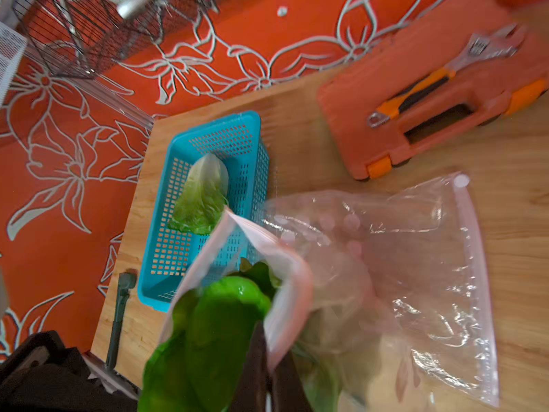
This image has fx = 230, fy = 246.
lens-to-point (x=44, y=168) distance ... 61.2 cm
lens-to-orange tool case located at (x=386, y=76) distance ... 37.8 cm
lens-to-point (x=429, y=63) distance ... 34.7 cm
lens-to-adjustable wrench located at (x=446, y=71) distance ... 33.1 cm
lens-to-point (x=208, y=143) distance ... 53.6 cm
lens-to-point (x=207, y=97) distance ... 67.9 cm
point (x=542, y=172) camera range ... 30.3 cm
